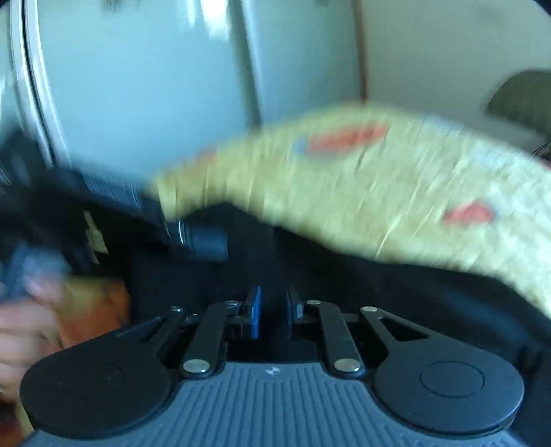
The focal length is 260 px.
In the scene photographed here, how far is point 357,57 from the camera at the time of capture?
1.188 m

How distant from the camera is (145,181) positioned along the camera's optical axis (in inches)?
30.59

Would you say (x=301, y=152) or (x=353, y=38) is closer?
(x=301, y=152)

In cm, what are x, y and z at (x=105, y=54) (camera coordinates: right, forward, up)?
(-49.3, 50.3, 52.3)

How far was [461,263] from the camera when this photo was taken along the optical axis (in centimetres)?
19.7

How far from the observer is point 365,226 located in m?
0.258

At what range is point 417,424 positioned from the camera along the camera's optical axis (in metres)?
0.034

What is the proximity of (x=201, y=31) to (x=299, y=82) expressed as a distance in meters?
0.491

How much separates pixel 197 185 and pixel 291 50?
894 mm

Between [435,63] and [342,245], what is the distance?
1345 millimetres

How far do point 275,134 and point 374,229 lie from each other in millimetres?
348

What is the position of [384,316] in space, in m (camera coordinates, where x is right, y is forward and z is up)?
(0.039, 0.081, -0.030)

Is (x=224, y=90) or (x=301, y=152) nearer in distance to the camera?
(x=301, y=152)

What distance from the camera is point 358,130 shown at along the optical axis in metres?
0.509

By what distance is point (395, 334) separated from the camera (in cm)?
7.3

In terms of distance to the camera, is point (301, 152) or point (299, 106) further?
point (299, 106)

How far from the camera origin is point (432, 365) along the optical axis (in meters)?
0.050
